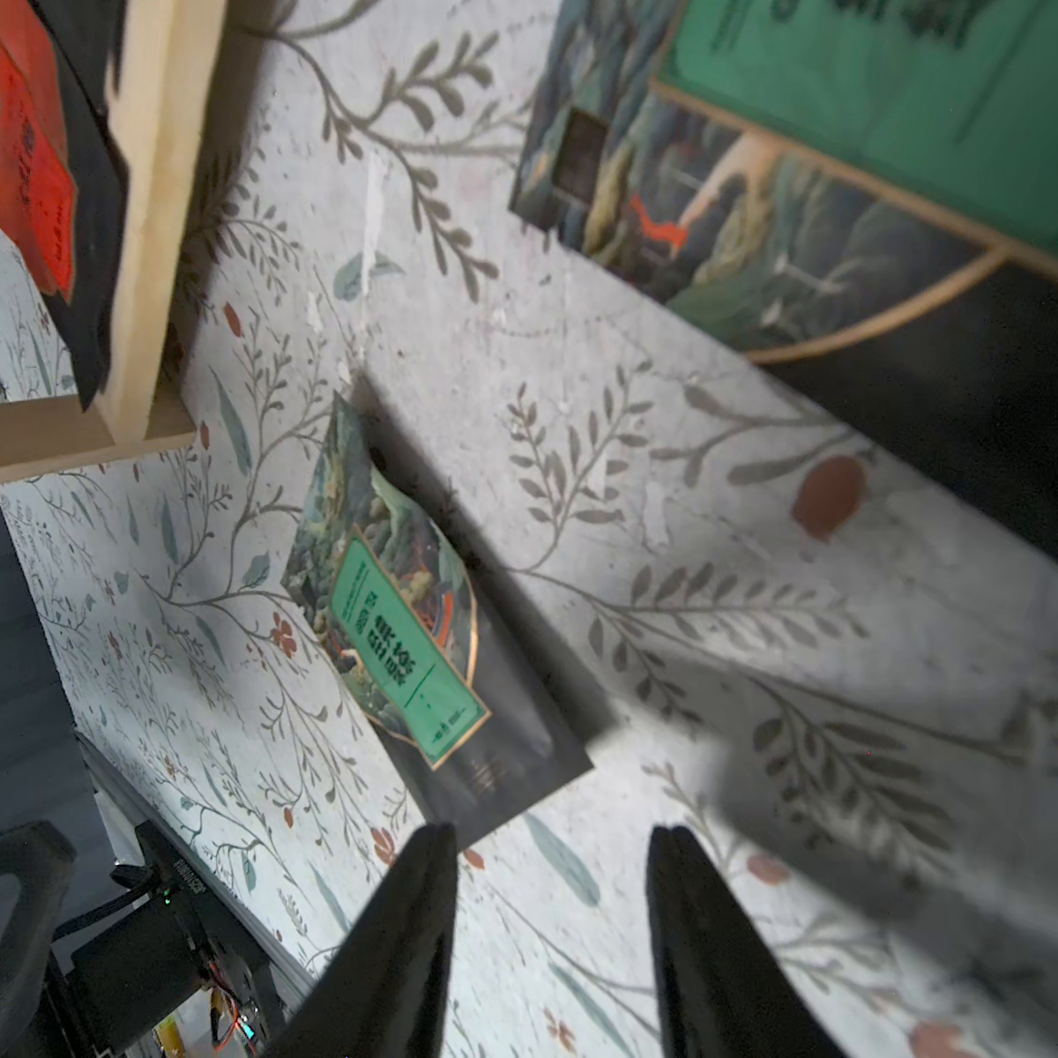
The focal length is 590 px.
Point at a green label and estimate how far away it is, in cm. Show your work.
Pixel: (403, 659)
Edges: (339, 574), (462, 743)
Size in pixels = √((462 − 339)² + (743 − 574)²) = 209 px
Physical size ≈ 4.9 cm
Distance from the camera = focal length × physical size ÷ size in pixels = 590 × 4.9 ÷ 209 = 13.8 cm
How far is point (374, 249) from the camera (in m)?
0.12
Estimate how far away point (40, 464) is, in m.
0.17
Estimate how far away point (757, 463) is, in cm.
8.1
